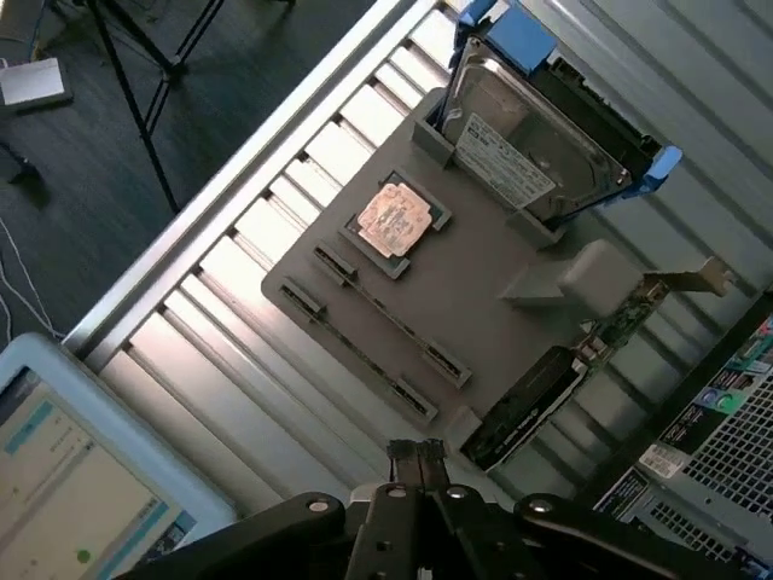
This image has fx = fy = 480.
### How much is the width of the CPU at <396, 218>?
4.4 centimeters

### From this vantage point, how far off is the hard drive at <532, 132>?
23.4 centimeters

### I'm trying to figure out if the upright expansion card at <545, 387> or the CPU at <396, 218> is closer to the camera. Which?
the upright expansion card

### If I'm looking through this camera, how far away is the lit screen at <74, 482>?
33.1 centimeters

